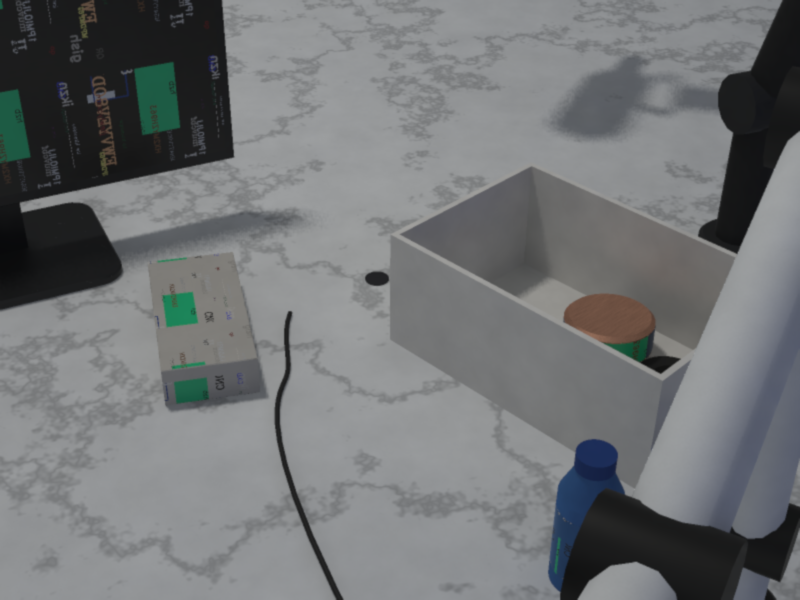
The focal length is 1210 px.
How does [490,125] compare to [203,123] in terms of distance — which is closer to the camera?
[203,123]

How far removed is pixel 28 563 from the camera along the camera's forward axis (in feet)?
3.06

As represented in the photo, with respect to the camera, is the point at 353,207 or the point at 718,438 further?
the point at 353,207

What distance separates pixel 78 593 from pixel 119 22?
57.1 cm

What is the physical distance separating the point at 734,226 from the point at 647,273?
0.14 metres

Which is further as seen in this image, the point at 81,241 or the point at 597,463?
the point at 81,241

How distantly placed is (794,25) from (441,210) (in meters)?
0.36

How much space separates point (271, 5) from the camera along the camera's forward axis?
189.3cm

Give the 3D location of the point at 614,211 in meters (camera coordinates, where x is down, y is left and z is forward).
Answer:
(-0.085, -0.206, 1.162)

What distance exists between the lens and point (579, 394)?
1.01m

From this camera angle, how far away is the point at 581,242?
47.65 inches

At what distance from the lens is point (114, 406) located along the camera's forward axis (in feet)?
3.57

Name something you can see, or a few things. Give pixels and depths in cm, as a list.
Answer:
- box [202,329]: 111.9 cm

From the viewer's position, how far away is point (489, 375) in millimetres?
1086

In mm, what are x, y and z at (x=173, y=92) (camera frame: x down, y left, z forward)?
(-216, 236, 1256)

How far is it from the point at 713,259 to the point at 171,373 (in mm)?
499

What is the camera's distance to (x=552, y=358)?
1.02 metres

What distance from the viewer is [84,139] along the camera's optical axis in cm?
124.0
